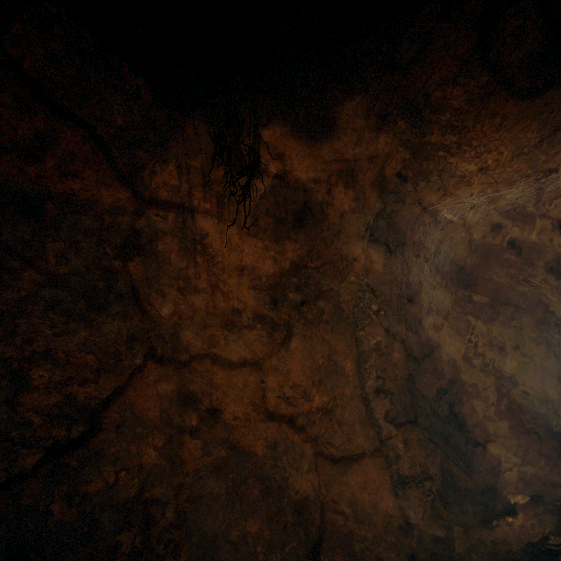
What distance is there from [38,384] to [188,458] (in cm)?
139

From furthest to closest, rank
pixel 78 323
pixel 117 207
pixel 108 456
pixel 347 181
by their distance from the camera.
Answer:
pixel 347 181 → pixel 117 207 → pixel 78 323 → pixel 108 456

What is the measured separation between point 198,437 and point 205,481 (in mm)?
383

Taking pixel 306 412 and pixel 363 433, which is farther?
pixel 363 433

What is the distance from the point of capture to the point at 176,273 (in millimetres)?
2904

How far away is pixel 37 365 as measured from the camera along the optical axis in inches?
87.3

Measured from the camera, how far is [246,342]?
316cm

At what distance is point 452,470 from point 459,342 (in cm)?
264

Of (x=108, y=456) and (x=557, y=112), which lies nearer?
(x=108, y=456)

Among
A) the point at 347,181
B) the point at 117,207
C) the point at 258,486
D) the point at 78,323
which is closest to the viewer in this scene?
the point at 78,323

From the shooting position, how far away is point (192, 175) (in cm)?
272

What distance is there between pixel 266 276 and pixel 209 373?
127cm

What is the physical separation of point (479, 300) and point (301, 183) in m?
5.46

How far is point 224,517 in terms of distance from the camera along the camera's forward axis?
2.60 m

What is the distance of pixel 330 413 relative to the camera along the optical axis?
340 cm

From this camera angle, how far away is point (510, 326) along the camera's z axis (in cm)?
716

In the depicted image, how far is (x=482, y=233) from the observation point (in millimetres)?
5688

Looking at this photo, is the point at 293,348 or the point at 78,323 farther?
the point at 293,348

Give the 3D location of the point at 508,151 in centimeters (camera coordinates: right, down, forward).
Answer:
(243, -138, 299)

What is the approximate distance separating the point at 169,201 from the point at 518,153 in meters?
3.73

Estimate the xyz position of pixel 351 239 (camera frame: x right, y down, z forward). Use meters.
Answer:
(1.02, -0.58, 4.01)

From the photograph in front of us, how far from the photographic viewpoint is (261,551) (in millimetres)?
2621

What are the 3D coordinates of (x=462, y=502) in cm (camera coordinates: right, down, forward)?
(246, 301, 379)
